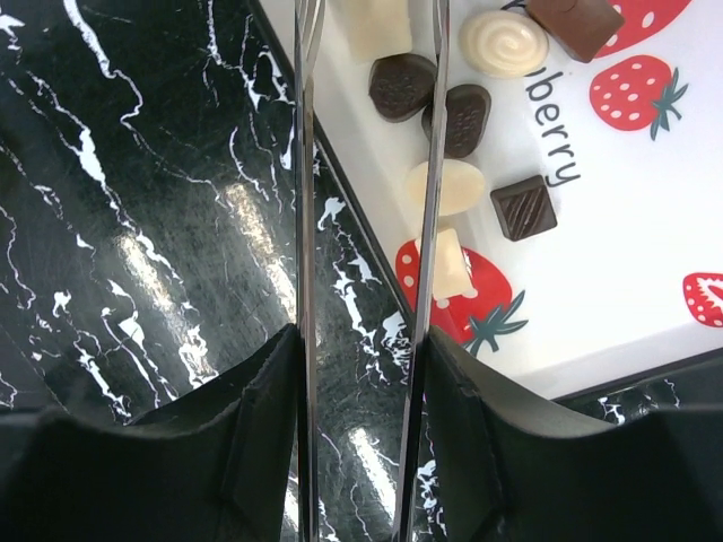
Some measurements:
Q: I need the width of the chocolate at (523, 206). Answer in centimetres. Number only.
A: 2.5
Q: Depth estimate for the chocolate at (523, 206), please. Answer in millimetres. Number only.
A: 213
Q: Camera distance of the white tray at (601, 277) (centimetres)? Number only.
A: 23.8
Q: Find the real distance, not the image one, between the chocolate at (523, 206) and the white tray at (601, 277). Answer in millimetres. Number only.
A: 67
